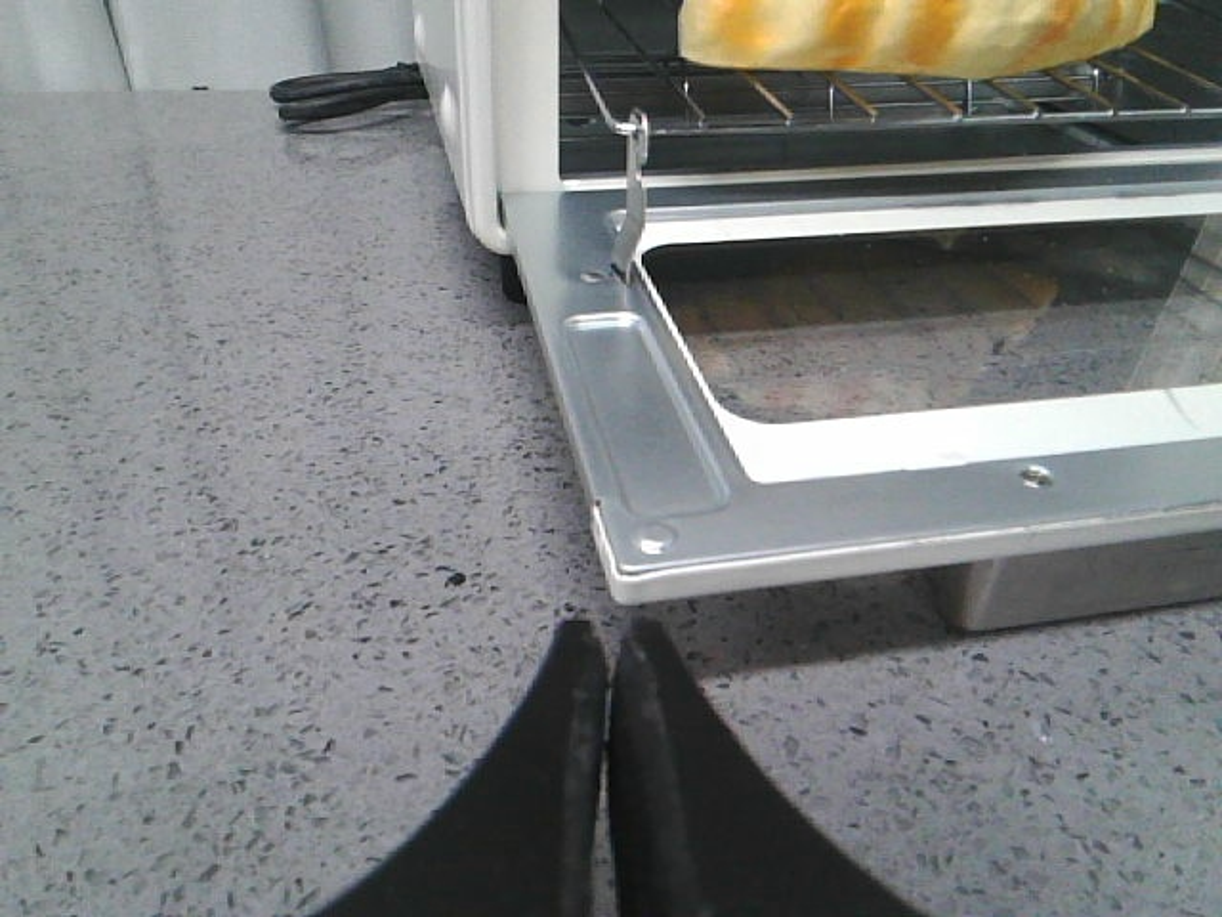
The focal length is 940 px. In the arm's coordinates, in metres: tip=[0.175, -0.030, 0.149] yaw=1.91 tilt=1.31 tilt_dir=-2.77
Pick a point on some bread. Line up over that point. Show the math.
Bread: at (978, 39)
Going straight down, the gripper lands at: (632, 899)
Gap right in the image: about 0.100 m
Gap up in the image: about 0.188 m
Image right, in the arm's axes = (cos(yaw), sin(yaw)) = (cos(1.91), sin(1.91)) = (-0.333, 0.943)
Image up, in the arm's axes = (-sin(yaw), cos(yaw)) = (-0.943, -0.333)
Move = gap right * image right + gap up * image up = 0.100 * (-0.333, 0.943) + 0.188 * (-0.943, -0.333) = (-0.211, 0.032) m
New position = tip + move = (0.175, -0.030) + (-0.211, 0.032) = (-0.036, 0.002) m
Length of the move = sqrt((-0.211)^2 + 0.032^2) = 0.213 m
Lined up already (within 0.02 m)? 0.213 >= 0.02, so no
